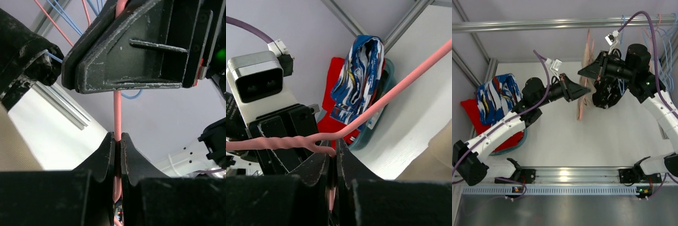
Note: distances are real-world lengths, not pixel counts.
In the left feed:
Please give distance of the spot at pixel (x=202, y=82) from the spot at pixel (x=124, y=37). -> 64.4 cm
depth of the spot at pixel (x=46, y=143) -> 55.7 cm
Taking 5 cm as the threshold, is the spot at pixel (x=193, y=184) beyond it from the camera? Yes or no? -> No
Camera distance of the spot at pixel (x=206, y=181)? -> 3.2 cm
